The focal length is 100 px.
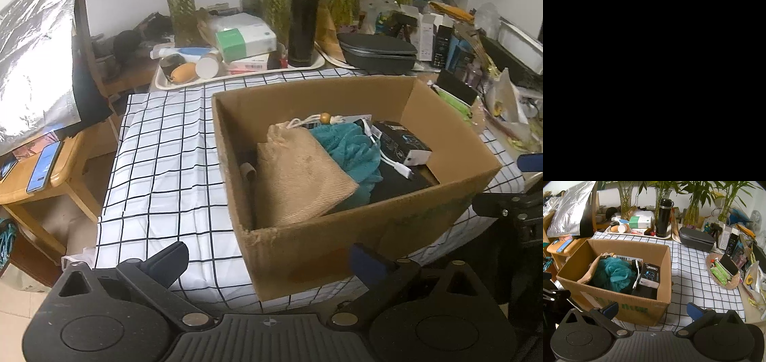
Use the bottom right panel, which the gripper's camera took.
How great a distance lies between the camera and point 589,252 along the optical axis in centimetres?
29.3

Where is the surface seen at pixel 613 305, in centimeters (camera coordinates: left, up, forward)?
(4.4, -3.0, 10.5)

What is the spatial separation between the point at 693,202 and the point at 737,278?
551 millimetres

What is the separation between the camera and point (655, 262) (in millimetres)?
306

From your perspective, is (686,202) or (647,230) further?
(686,202)

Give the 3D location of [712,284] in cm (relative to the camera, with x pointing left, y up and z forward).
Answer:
(-26.3, -2.8, 41.4)

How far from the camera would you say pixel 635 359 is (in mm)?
37

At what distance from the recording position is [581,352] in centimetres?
3.2

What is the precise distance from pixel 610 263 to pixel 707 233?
0.689 meters

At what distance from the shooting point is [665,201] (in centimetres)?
42.8

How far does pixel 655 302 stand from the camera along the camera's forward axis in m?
0.170

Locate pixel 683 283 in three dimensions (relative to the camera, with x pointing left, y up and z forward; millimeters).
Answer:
(-119, -22, 402)

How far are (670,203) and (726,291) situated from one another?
513mm

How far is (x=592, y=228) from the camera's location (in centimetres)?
72.6

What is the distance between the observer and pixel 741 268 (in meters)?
0.444

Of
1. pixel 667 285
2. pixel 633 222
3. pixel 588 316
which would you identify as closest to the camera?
pixel 588 316

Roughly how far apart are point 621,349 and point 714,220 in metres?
0.832

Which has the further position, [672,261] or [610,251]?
[672,261]

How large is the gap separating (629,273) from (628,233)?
1.374 feet

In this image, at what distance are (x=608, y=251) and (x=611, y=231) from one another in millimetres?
393

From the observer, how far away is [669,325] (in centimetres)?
29.9

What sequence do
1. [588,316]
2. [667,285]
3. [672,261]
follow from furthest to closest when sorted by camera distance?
[672,261] → [667,285] → [588,316]

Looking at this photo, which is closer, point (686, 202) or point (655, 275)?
point (655, 275)
